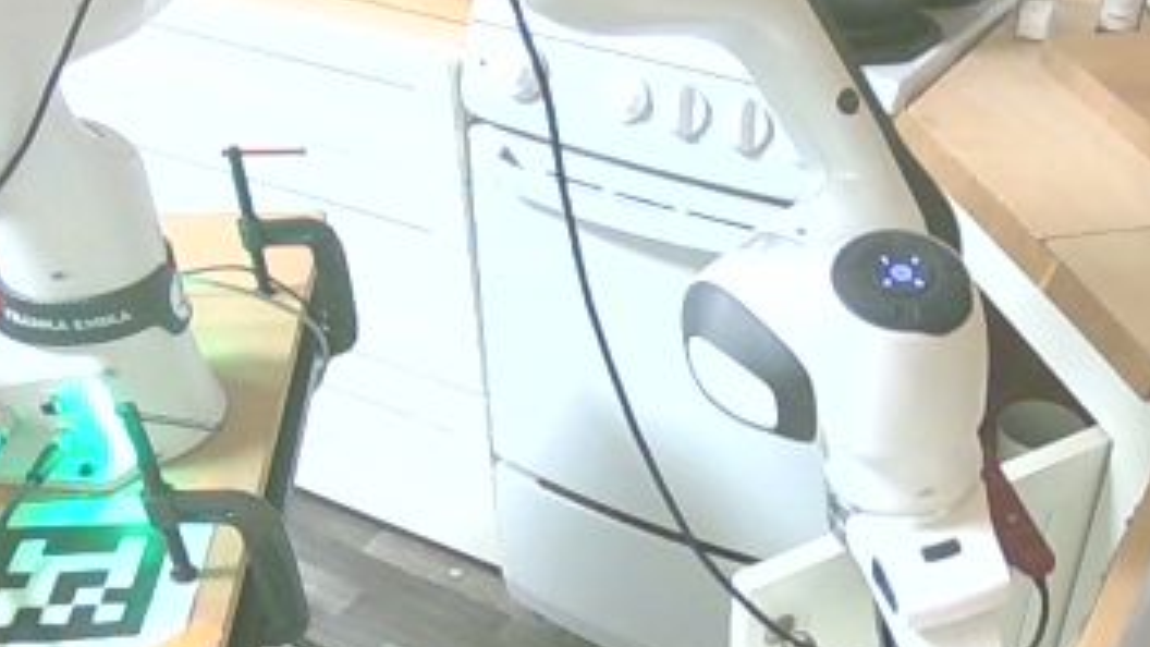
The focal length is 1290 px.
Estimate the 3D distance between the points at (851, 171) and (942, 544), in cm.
21.5
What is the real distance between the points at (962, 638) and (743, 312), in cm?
20.9
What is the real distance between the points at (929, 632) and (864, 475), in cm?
9.2
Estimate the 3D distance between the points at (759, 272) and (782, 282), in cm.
2.0
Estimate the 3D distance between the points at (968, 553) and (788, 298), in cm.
16.7
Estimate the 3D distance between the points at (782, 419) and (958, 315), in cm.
11.3
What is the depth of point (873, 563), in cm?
69.3
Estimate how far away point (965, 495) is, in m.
0.69
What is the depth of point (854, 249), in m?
0.63
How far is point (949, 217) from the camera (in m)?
0.73
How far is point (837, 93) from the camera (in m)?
0.70
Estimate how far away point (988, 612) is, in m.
0.69
